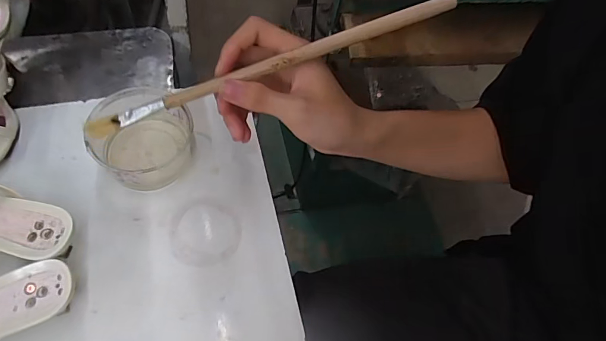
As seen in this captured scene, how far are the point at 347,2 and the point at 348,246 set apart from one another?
0.711 metres

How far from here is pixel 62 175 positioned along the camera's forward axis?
1.455 ft

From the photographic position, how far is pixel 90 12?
94.7cm

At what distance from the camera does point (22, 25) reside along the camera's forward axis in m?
0.855

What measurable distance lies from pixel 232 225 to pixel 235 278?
61 mm

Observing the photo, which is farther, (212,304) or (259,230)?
(259,230)

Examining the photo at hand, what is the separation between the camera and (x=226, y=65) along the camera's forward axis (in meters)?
0.274

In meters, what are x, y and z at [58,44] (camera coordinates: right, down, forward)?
(-0.374, -0.193, 0.561)

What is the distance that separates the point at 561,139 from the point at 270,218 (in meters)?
0.279

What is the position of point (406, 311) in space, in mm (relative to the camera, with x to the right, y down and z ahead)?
(104, 146, 424)

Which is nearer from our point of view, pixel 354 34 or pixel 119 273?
pixel 354 34

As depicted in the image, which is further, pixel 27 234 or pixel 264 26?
pixel 27 234

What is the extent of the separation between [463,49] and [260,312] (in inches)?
15.76

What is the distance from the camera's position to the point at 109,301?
384 mm

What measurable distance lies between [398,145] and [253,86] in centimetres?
13.7

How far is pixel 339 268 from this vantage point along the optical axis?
0.503 meters

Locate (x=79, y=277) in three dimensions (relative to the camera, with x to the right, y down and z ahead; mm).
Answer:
(-237, 114, 390)

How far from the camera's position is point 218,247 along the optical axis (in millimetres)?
433

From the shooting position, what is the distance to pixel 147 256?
0.416 m

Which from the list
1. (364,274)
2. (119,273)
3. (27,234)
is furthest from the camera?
(364,274)

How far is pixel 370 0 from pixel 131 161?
0.372 metres

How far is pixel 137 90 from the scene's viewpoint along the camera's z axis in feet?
1.467

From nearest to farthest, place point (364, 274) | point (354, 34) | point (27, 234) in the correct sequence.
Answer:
point (354, 34), point (27, 234), point (364, 274)
